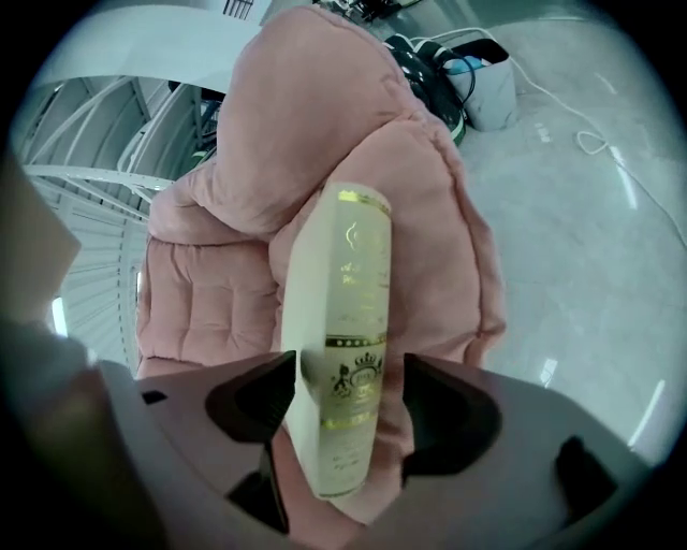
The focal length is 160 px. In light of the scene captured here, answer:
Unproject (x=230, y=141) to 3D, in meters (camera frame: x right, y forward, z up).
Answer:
(-0.139, 0.137, 0.161)

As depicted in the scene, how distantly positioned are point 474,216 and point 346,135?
136mm

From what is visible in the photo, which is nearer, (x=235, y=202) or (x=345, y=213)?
(x=345, y=213)

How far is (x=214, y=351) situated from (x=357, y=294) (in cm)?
48.7

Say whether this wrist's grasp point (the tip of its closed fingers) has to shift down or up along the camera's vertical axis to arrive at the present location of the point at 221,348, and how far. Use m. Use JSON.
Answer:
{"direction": "down", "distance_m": 0.144}

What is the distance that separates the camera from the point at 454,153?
109 millimetres

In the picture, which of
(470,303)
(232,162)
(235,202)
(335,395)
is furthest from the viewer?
(235,202)

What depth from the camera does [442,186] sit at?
11.2cm

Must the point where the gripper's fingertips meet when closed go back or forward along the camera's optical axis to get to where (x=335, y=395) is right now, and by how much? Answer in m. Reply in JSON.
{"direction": "back", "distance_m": 0.035}

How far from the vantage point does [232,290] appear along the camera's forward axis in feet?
1.221

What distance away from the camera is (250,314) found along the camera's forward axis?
14.60 inches

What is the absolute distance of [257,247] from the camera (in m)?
0.369

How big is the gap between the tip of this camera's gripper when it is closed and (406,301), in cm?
6.2

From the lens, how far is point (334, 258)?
8.3 cm

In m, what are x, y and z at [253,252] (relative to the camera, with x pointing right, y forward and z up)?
(-0.228, 0.368, 0.054)

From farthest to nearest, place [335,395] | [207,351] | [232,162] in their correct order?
[207,351]
[232,162]
[335,395]

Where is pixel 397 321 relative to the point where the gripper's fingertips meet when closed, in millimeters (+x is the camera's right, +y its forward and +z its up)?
(46, 10, 18)

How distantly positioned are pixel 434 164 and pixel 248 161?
20.3cm

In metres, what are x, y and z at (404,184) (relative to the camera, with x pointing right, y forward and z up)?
(0.048, 0.120, 0.075)

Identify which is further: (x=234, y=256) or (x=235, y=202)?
(x=234, y=256)

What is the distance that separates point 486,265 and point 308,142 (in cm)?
19.5

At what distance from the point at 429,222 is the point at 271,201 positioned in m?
0.214

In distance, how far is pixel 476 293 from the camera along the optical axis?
0.104 meters

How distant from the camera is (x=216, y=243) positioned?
366 millimetres

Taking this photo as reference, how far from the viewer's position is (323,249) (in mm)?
90

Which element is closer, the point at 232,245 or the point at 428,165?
the point at 428,165

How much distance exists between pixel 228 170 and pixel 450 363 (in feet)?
1.000
